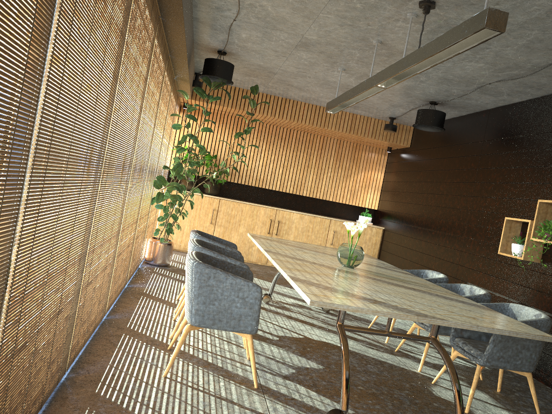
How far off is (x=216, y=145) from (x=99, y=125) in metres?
7.63

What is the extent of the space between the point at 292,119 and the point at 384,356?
18.4ft

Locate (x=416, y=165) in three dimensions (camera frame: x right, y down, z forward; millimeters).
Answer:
(2843, -832, 9641)

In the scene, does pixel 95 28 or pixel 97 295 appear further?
pixel 97 295

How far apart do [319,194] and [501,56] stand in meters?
6.12

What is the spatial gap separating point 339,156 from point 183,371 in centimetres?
792

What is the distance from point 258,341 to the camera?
198 inches

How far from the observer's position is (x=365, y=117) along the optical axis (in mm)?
9922

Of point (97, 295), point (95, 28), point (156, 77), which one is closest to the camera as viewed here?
point (95, 28)

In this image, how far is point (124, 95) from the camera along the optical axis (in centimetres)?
364

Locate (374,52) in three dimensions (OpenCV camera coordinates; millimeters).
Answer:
(1207, -1902, 5867)

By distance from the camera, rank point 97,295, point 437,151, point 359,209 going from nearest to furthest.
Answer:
point 97,295, point 437,151, point 359,209

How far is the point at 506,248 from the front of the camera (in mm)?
6262

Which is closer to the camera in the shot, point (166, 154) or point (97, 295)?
point (97, 295)

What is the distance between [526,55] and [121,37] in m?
4.19

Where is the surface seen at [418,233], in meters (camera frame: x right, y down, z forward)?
(2.70, 0.51, 9.07)

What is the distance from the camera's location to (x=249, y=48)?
6700 mm

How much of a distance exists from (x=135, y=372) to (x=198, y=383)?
0.49 metres

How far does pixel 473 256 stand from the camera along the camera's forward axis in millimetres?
7212

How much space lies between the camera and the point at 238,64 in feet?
25.3

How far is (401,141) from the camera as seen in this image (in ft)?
33.1

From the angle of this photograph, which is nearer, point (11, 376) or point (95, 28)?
point (11, 376)

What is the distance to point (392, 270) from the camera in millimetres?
5578
